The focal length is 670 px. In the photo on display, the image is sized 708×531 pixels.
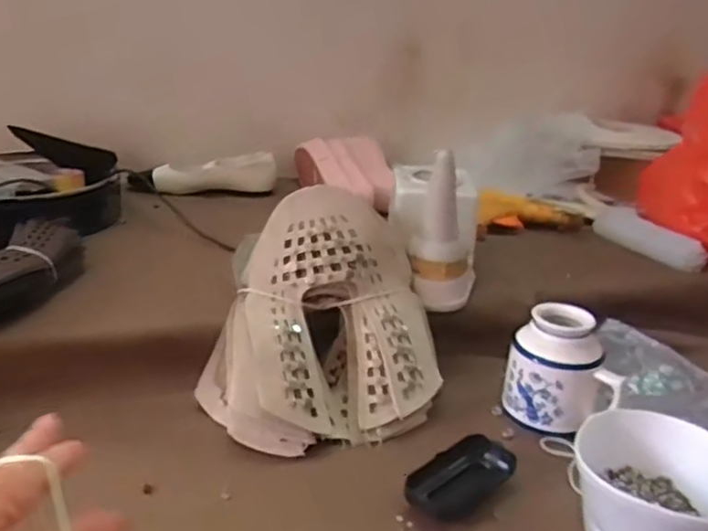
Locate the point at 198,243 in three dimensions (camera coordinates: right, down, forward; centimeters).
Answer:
(-20.2, -2.8, 85.7)

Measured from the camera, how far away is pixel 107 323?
0.727m

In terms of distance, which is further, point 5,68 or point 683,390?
point 5,68

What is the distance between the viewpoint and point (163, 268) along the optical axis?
80.9 cm

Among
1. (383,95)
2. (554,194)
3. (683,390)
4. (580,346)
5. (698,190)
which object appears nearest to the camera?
(580,346)

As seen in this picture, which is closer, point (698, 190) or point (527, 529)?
point (527, 529)

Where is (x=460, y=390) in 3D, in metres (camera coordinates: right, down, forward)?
(0.113, 0.134, 0.741)

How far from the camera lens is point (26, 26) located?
131.5 centimetres

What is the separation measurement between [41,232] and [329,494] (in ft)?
1.496

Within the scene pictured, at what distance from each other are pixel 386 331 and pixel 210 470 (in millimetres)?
225

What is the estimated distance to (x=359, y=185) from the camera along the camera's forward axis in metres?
1.019

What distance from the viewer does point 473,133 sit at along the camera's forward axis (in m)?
1.299

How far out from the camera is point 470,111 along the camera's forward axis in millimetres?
1290

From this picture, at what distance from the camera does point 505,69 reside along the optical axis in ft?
3.983

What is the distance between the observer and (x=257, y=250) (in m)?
0.710

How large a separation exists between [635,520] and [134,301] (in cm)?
53.4

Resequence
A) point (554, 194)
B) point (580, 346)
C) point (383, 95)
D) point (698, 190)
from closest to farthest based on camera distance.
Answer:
1. point (580, 346)
2. point (698, 190)
3. point (554, 194)
4. point (383, 95)

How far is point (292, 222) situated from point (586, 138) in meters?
0.712

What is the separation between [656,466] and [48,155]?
0.902m

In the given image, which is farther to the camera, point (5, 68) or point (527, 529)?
point (5, 68)

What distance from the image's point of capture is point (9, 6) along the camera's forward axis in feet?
4.263

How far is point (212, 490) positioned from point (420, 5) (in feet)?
3.210

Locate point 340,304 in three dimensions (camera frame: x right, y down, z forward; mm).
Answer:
(-15, 42, 719)
